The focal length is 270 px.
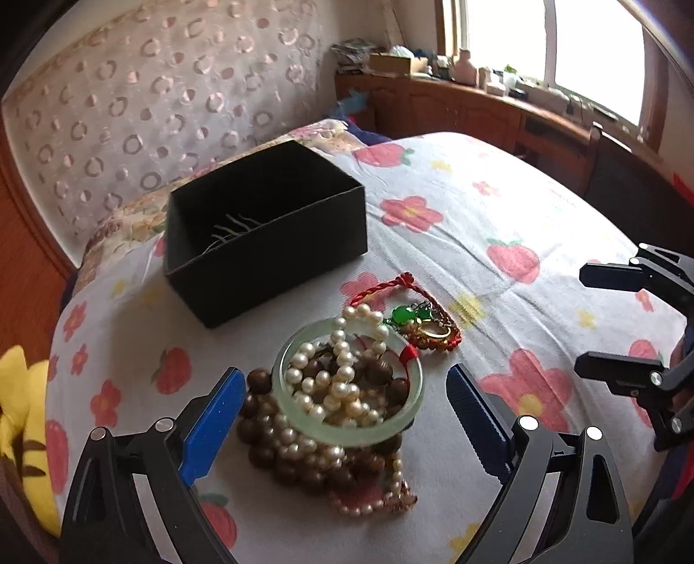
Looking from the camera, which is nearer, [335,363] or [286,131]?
[335,363]

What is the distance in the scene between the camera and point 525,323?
0.15m

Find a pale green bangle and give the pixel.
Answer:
[299,417]

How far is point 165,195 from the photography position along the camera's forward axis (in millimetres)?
935

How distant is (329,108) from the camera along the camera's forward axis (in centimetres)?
177.9

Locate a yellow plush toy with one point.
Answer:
(22,417)

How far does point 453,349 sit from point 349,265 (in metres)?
0.09

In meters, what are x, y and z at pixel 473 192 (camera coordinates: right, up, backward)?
(0.133, 0.108, -0.243)

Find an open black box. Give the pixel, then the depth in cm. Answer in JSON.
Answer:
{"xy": [269, 260], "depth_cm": 15.2}

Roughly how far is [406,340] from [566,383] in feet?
0.36

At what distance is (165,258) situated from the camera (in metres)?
0.13

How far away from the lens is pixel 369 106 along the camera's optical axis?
1.52 metres

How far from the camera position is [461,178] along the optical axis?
262 millimetres

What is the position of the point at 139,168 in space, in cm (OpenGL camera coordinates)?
(-142.7, 86.9, -126.3)

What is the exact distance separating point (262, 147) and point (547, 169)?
52.90 inches

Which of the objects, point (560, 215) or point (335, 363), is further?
point (560, 215)

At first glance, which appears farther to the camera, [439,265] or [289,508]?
[439,265]

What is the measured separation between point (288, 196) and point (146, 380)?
20.3 cm

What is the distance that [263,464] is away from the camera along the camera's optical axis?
10.3 cm

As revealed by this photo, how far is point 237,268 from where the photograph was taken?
0.473 ft
